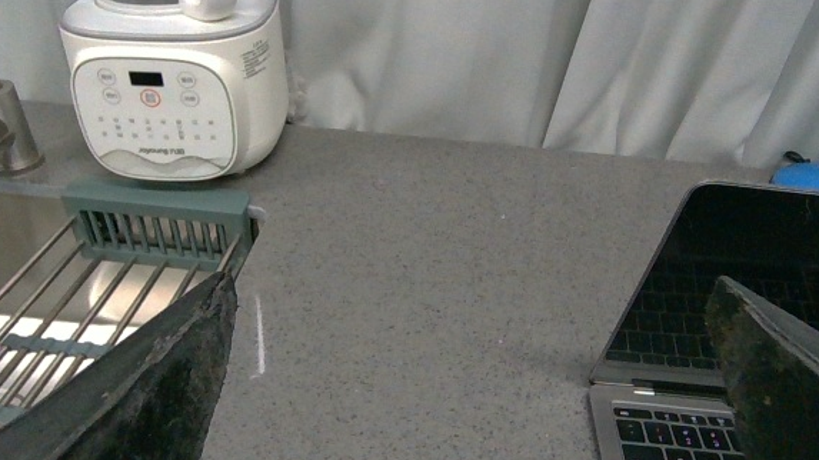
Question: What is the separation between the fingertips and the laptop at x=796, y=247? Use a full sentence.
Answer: The distance from the fingertips to the laptop at x=796, y=247 is 0.273 meters.

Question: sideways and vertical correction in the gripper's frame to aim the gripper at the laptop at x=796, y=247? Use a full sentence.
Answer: The in-plane displacement from the gripper axis to the laptop at x=796, y=247 amounts to 0.191 meters right and 0.109 meters down.

